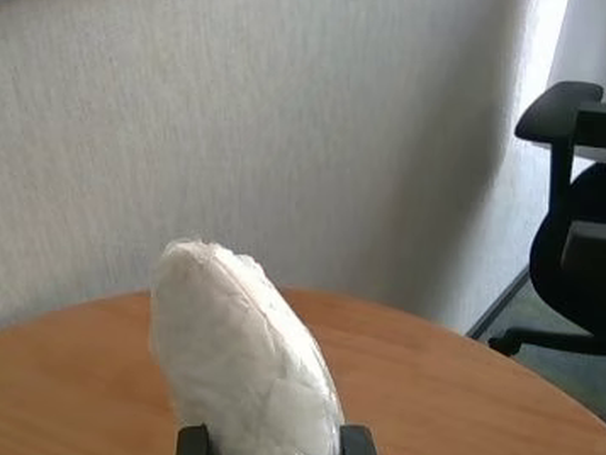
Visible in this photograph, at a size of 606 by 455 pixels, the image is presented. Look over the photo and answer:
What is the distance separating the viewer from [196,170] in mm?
657

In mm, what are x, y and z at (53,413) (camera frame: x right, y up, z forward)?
(-170, -127, 433)

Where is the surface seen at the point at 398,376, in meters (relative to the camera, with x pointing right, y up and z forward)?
(0.063, -0.100, 0.451)

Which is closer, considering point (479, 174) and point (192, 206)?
point (192, 206)

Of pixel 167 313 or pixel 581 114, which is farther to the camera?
pixel 581 114

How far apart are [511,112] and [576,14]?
0.21 metres

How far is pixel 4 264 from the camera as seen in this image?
0.51m

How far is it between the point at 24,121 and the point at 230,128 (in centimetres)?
23.4

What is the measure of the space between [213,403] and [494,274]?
1463 mm

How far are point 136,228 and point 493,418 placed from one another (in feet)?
1.17

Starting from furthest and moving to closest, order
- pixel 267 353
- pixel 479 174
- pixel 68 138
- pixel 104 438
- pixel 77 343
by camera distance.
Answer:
pixel 479 174
pixel 68 138
pixel 77 343
pixel 104 438
pixel 267 353

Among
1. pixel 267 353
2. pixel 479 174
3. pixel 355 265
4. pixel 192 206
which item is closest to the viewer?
pixel 267 353

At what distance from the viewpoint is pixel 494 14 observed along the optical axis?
3.568 feet

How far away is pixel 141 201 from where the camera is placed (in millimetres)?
609

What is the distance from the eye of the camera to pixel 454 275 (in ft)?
4.40

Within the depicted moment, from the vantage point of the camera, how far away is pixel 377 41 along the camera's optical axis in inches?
33.23

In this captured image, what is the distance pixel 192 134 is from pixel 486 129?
722 mm

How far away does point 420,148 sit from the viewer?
103.7cm

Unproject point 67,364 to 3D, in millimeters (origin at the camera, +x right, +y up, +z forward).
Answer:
(-174, -101, 472)

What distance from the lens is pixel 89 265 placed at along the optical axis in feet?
1.91

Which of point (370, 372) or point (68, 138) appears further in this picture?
point (68, 138)

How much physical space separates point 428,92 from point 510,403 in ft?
2.12

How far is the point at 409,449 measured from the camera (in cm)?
40.2
